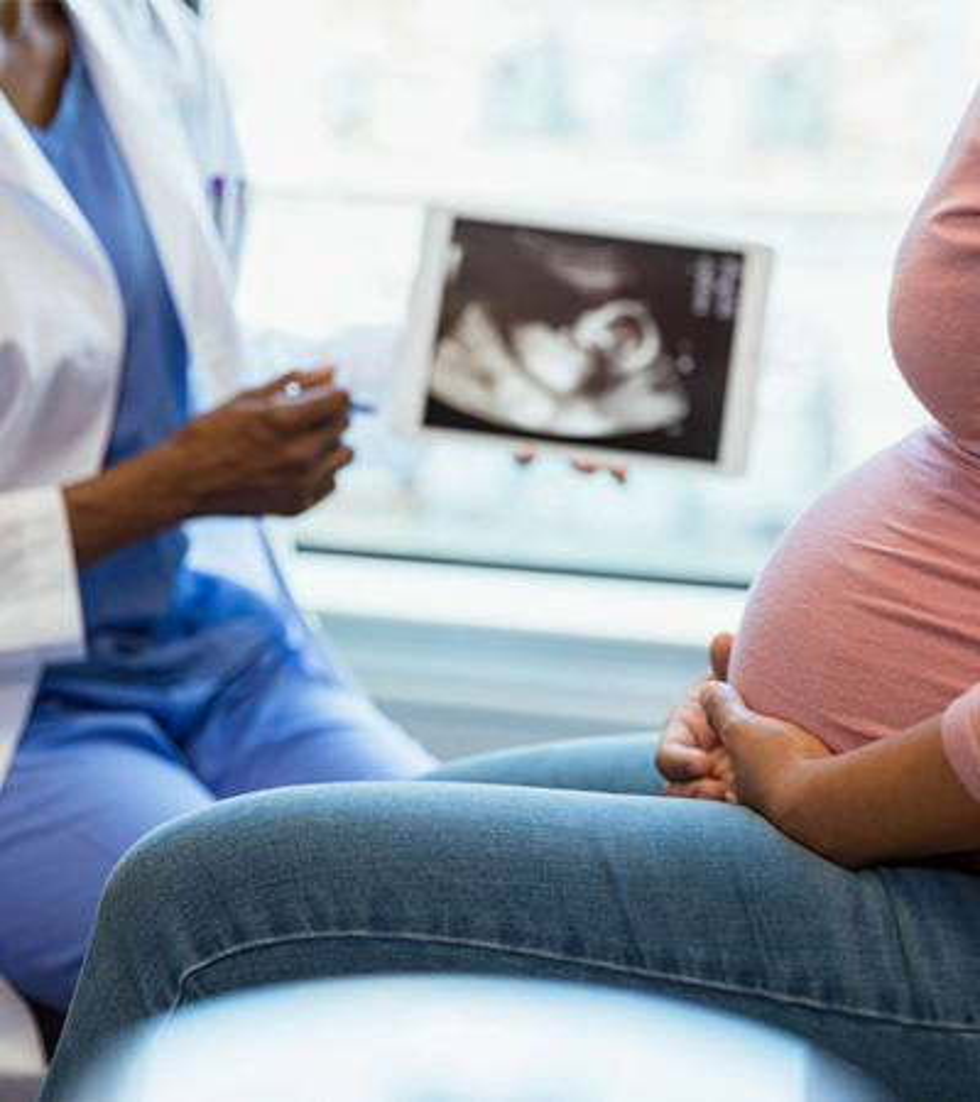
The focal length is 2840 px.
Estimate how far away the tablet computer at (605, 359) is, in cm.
190.8
